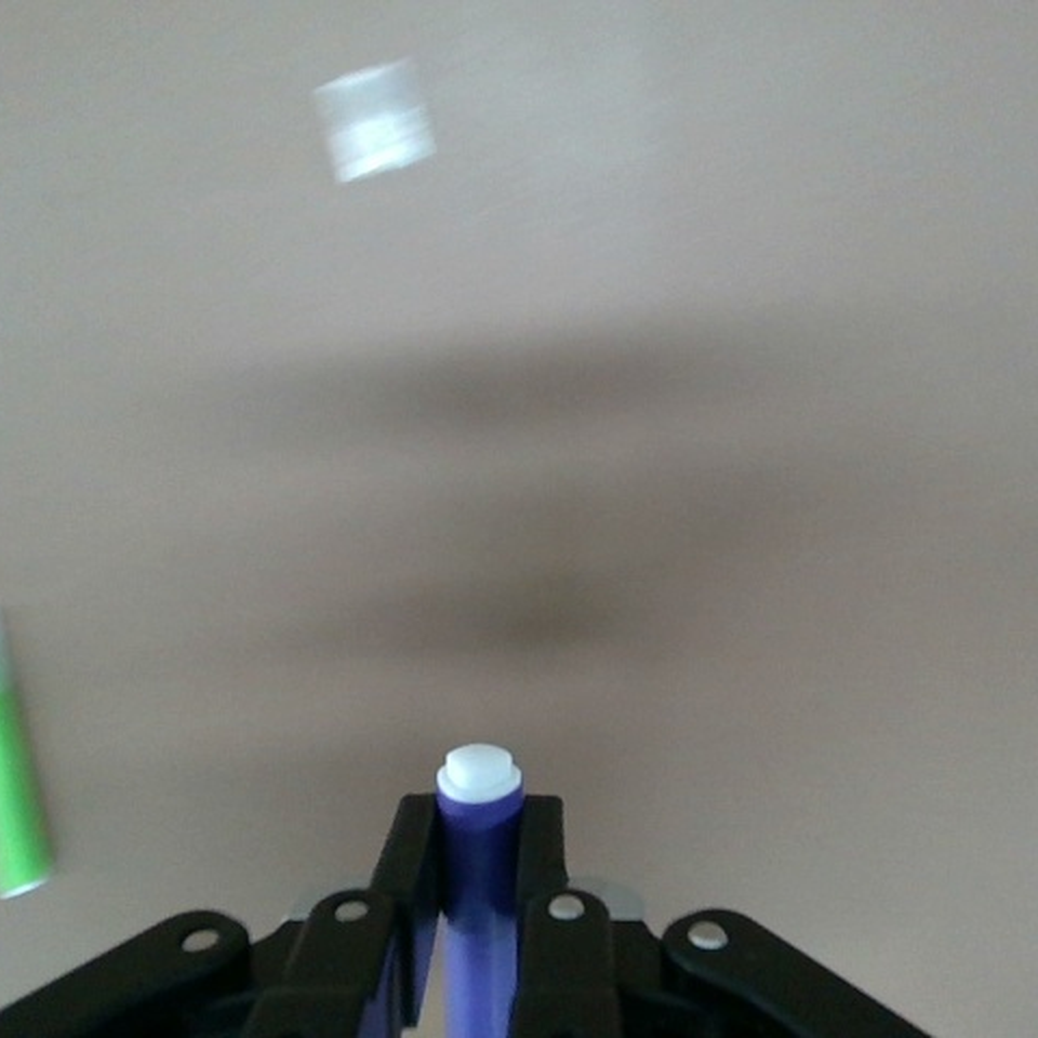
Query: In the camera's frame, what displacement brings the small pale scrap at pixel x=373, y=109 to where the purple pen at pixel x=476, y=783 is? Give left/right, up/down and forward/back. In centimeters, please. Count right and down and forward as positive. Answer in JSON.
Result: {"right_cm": 4, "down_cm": 18, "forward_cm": -12}
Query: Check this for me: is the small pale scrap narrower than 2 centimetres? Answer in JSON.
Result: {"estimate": false}
